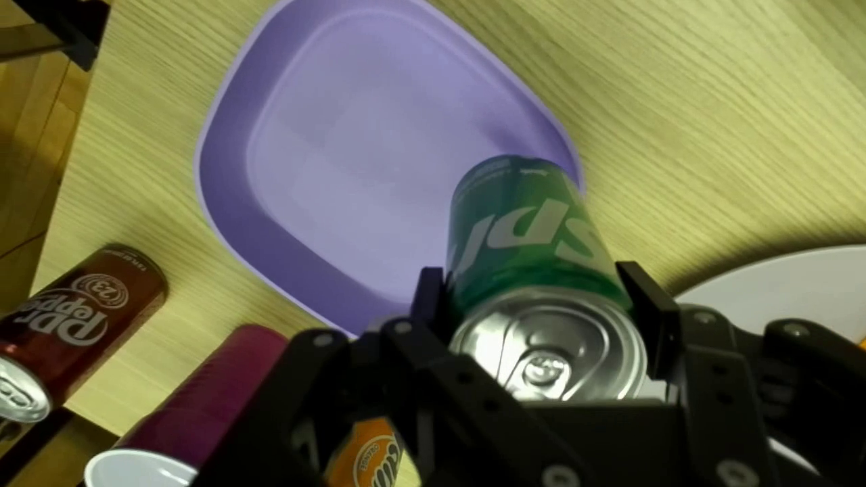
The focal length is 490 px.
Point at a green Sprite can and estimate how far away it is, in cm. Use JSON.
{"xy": [539, 299], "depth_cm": 12.5}
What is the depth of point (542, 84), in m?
0.24
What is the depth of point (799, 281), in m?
0.27
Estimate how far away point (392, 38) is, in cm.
24.1
